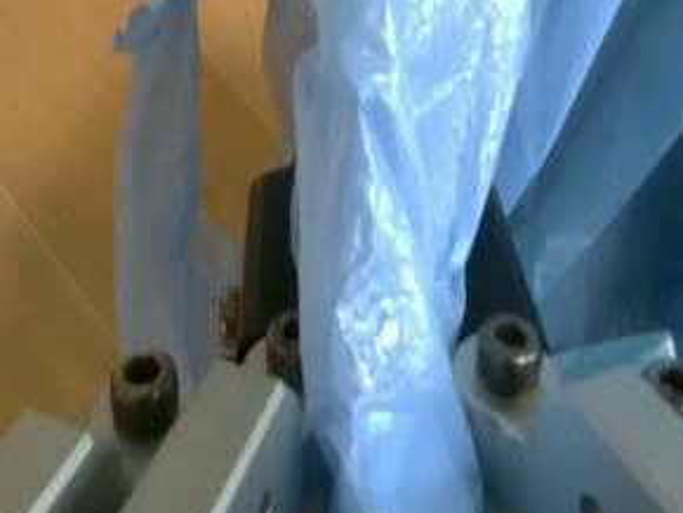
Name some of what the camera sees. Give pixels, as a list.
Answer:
- crinkled light-blue bag (434,29)

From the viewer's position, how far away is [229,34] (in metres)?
0.482

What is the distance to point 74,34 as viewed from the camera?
0.471 m

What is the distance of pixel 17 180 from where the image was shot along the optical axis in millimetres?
431

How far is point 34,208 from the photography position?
0.427 m

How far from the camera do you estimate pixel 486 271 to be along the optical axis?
10.7 cm
